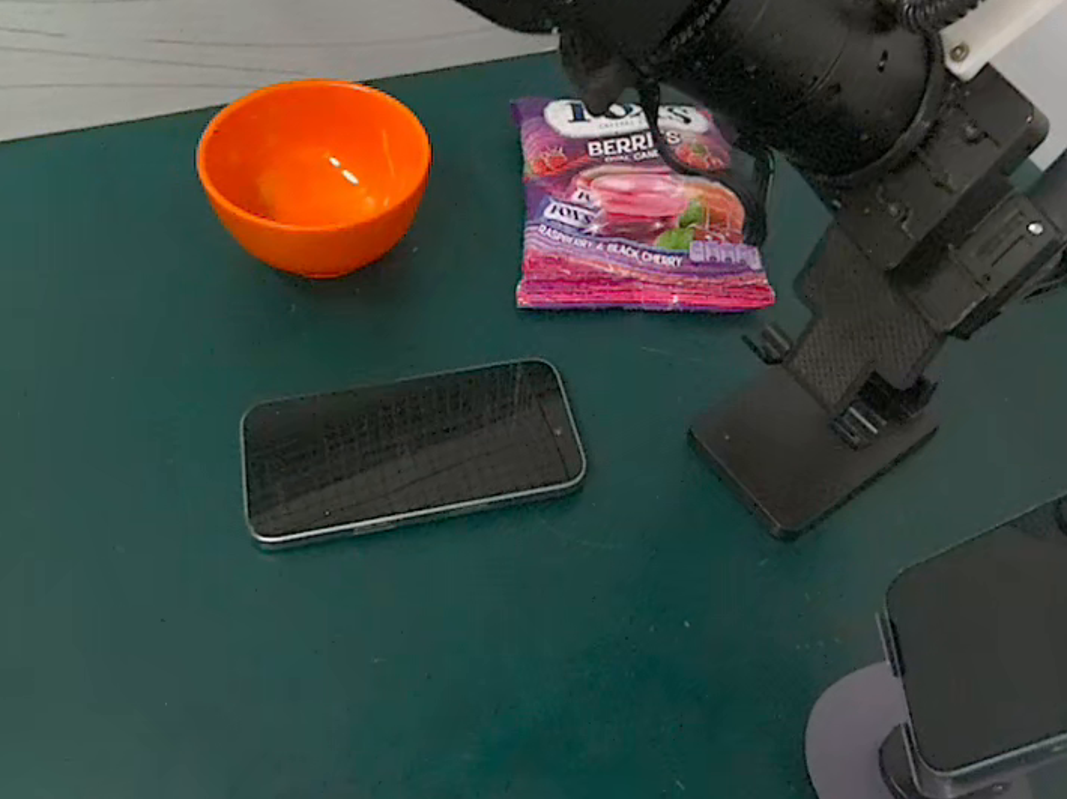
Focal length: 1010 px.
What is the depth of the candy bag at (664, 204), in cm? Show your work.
Physical size: about 11.9 cm
Edge pixels: (526, 204), (743, 204)
Apparent size = 743 - 526 = 217 px
Distance from the camera = focal length * physical size / apparent size = 1010 * 11.9 / 217 = 55.4 cm
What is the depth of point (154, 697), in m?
0.379
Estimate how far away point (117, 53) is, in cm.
60.6
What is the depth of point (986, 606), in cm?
34.0
